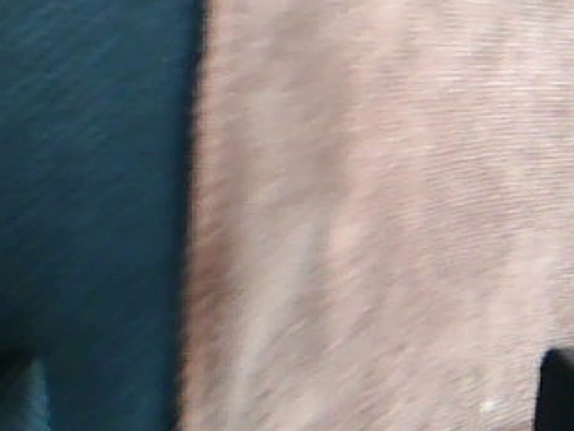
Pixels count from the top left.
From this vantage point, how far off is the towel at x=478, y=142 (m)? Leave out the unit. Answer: 0.184
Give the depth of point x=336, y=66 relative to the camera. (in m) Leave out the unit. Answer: 0.146
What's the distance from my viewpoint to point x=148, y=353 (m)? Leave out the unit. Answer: 0.131
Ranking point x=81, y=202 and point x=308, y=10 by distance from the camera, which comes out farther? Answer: point x=308, y=10
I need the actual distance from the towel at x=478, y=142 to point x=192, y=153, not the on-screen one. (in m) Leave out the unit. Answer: 0.076
